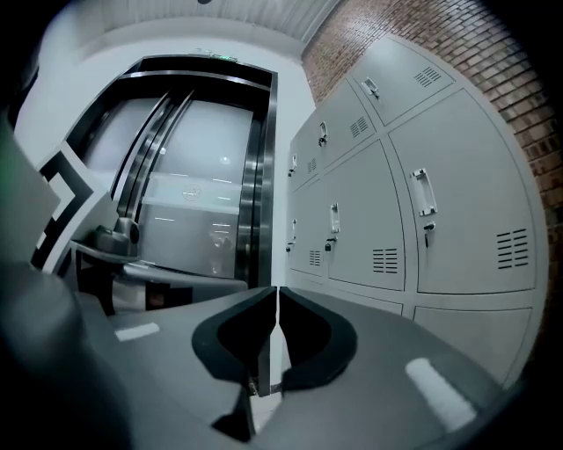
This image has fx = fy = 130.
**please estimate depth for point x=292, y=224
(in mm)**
746 mm

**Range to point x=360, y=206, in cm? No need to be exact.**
37 cm

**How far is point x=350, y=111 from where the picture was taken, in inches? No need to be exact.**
16 in

